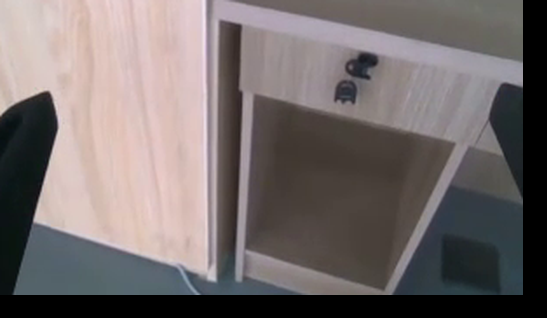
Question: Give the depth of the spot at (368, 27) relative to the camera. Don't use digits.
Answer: fifty-seven centimetres

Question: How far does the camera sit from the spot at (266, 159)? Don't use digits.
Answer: ninety-three centimetres

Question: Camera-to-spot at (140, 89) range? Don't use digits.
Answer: seventy centimetres

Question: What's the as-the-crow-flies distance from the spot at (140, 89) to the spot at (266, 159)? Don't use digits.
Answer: twenty-nine centimetres

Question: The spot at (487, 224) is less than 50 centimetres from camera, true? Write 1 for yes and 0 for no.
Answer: 0

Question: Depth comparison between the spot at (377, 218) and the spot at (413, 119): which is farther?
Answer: the spot at (377, 218)

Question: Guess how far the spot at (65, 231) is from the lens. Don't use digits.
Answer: one hundred two centimetres

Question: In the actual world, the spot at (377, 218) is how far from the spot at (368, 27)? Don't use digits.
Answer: fifty-five centimetres

